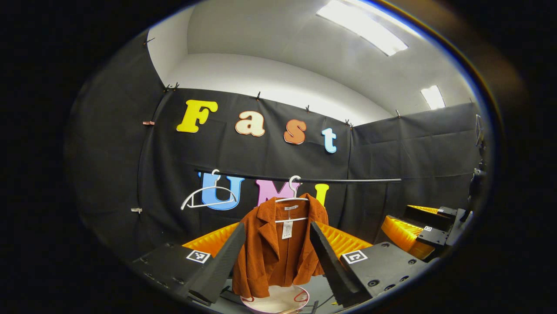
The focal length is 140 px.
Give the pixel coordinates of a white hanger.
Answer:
(293,198)

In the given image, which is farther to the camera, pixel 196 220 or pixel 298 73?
pixel 298 73

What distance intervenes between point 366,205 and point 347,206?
0.200m

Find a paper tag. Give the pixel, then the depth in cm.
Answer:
[287, 229], 48.3 cm

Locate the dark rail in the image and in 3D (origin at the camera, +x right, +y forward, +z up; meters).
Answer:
(348, 181), at (0.251, 0.453, -0.093)

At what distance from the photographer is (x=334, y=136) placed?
51.24 inches

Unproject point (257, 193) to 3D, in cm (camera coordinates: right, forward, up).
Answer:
(-15.5, 97.3, -28.7)

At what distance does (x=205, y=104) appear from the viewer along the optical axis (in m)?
0.921

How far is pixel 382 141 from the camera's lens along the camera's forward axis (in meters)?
1.019

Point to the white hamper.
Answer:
(278, 301)

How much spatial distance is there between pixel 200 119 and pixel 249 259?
102.2cm

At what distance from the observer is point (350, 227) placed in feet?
3.535

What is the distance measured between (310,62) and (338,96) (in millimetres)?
817

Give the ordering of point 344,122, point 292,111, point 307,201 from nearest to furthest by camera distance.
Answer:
point 307,201 → point 292,111 → point 344,122

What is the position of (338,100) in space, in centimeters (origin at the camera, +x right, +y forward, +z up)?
(96.5, 191.2, 105.6)

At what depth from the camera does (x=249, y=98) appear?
1.091m

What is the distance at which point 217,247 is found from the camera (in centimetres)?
8.9

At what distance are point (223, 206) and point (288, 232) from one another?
580mm

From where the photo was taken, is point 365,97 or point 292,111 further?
point 365,97

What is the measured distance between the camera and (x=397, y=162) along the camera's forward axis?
0.861 metres

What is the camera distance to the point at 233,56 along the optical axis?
156.0 centimetres
